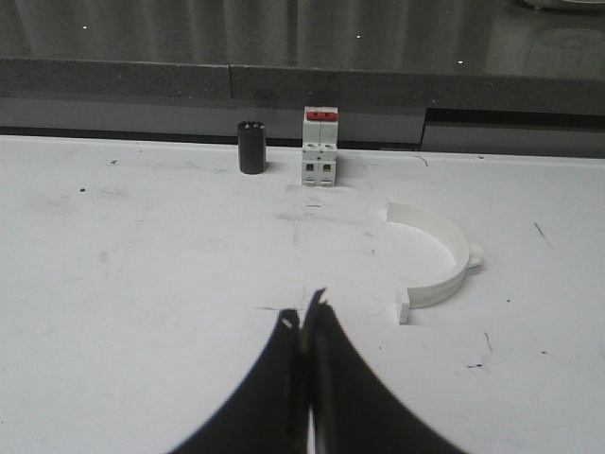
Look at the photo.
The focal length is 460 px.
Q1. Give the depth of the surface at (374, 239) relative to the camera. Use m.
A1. That's 0.418 meters.

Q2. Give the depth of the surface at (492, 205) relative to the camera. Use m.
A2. That's 0.470 meters.

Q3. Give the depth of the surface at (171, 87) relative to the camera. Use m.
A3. That's 0.535 meters.

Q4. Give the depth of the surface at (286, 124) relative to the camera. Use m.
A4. That's 0.567 meters.

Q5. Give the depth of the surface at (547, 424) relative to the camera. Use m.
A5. That's 0.269 meters.

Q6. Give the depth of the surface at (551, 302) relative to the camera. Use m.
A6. That's 0.354 meters.

